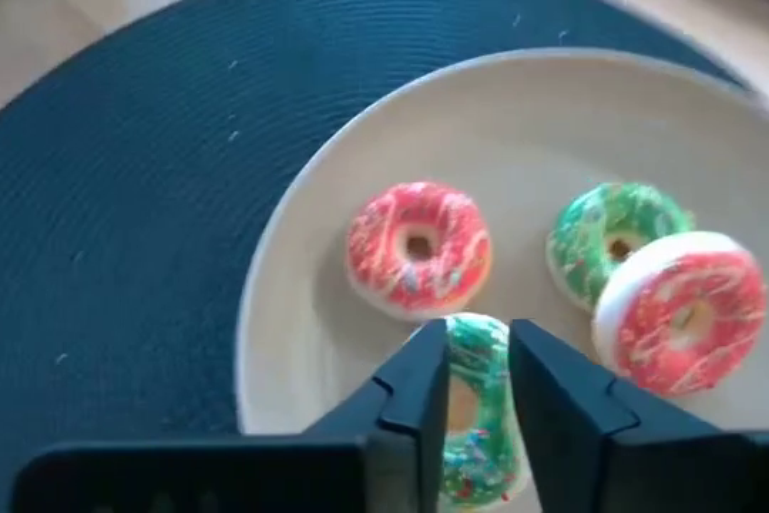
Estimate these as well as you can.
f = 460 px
The beige plate seen at x=548, y=128 lies roughly 10.7 cm from the fingertips.
The green-iced donut seen at x=482, y=413 lies roughly 2.1 cm from the fingertips.
